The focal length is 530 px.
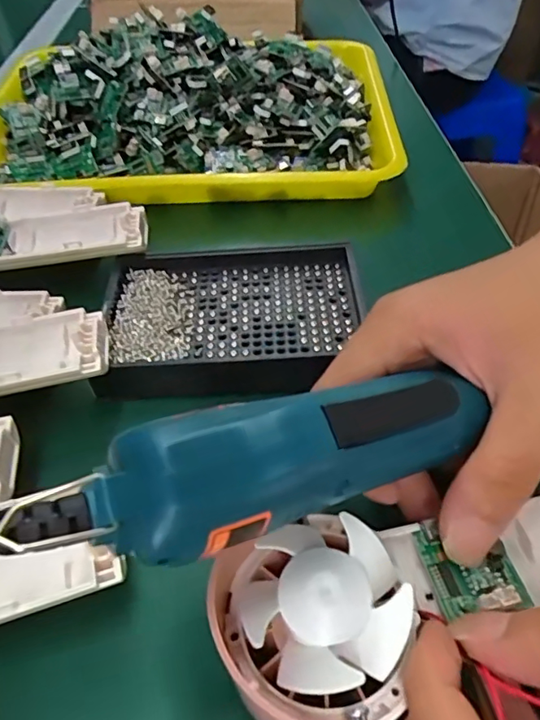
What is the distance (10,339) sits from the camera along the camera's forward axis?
9.95 inches

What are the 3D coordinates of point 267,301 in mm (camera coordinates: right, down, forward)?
(-2, -32, 288)

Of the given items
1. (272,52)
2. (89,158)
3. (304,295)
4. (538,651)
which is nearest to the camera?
(538,651)

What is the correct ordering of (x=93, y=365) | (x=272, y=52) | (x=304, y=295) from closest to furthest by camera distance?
(x=93, y=365)
(x=304, y=295)
(x=272, y=52)

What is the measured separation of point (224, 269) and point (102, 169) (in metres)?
0.142

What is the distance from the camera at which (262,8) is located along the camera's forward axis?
19.67 inches

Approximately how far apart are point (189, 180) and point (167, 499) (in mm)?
275

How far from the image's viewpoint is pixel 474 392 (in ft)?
0.604

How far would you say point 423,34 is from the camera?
0.904m

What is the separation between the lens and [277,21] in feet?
1.669

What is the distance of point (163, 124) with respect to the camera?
391 millimetres

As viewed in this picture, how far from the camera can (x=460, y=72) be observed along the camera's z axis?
97.5 centimetres

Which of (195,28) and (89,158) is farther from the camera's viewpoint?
(195,28)

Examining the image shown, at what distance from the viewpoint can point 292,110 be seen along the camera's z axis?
0.399 m

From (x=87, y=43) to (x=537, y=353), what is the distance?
391 mm

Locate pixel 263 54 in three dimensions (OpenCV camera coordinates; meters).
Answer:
(-0.005, -0.239, 0.414)

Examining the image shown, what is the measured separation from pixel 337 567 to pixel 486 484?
2.11 inches

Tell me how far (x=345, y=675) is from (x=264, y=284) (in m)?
0.206

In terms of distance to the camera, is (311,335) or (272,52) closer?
(311,335)

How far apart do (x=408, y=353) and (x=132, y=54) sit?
34.7cm

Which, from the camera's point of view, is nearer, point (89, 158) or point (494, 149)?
point (89, 158)

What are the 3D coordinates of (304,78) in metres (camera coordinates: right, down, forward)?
(0.027, -0.218, 0.410)

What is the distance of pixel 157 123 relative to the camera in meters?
0.391
